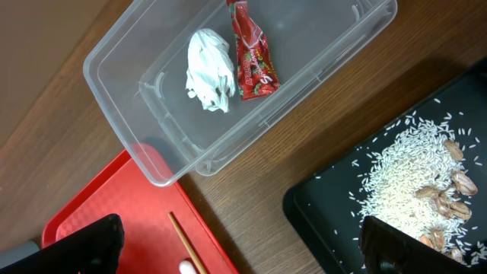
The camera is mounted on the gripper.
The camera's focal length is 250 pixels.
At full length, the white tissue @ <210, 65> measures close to one hundred millimetres.
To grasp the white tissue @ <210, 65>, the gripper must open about fifty-nine millimetres.
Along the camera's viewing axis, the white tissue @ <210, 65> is three hundred sixteen millimetres out.
